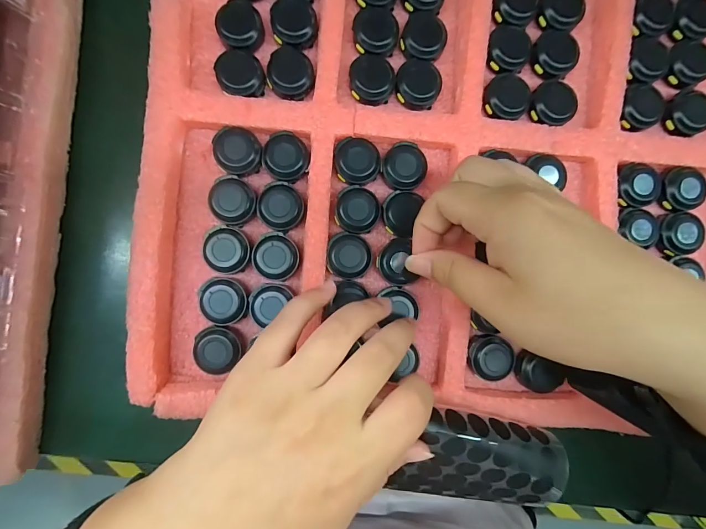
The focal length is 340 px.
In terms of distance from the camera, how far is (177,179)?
0.710ft

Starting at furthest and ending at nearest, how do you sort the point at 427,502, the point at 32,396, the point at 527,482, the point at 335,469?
the point at 427,502 → the point at 32,396 → the point at 527,482 → the point at 335,469

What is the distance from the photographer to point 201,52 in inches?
8.74

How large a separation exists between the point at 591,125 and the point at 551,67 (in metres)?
0.048

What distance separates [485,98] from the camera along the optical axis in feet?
0.748

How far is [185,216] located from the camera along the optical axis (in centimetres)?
22.3

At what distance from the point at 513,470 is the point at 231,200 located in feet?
0.751

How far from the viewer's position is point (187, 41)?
0.218m

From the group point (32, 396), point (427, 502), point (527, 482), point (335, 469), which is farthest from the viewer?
point (427, 502)

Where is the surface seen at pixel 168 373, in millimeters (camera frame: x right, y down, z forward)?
(-120, 71, 220)

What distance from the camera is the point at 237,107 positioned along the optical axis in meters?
0.213

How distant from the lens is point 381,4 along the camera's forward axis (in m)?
0.224

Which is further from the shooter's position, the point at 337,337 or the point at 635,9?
the point at 635,9

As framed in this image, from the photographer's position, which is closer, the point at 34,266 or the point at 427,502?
the point at 34,266

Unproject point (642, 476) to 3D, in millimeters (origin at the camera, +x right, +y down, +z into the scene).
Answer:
(198, 145, 231)

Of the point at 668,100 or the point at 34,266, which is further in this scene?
the point at 668,100

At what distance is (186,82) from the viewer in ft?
0.708

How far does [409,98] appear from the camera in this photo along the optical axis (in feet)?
0.735

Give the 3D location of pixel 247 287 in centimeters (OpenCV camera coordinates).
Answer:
(-7.0, 1.5, 22.5)

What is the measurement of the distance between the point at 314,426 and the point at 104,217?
22.5cm

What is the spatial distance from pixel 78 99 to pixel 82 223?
0.083 metres

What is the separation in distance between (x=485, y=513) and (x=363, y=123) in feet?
1.149

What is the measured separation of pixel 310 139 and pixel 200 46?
9.7cm
